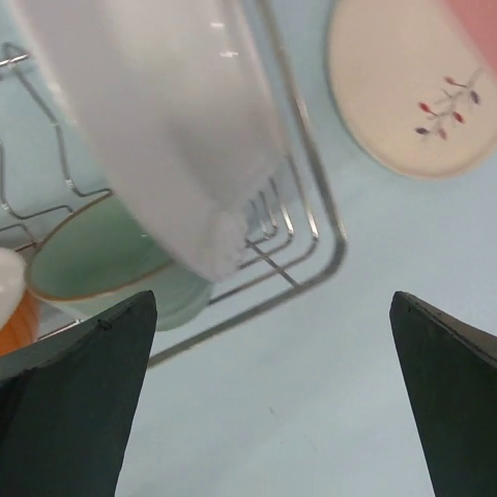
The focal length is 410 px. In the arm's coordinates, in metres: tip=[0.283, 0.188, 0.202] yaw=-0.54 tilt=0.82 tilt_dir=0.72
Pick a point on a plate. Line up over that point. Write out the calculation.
Plate: at (429, 72)
Spot straight below the gripper: (202, 246)
Offset right in the image ≈ 0.205 m
Offset up in the image ≈ 0.150 m
Image right, in the arm's axes = (cos(yaw), sin(yaw)) = (cos(-0.54), sin(-0.54)) = (0.858, -0.514)
Image up, in the arm's axes = (-sin(yaw), cos(yaw)) = (0.514, 0.858)
Move = offset right × image right + offset up × image up = 0.205 × (0.858, -0.514) + 0.150 × (0.514, 0.858) = (0.253, 0.023) m
New position = tip + move = (0.283, 0.188) + (0.253, 0.023) = (0.536, 0.211) m
Distance to move = √(0.253² + 0.023²) = 0.254 m
Lined up before moving (within 0.02 m)? 0.254 ≥ 0.02, so no
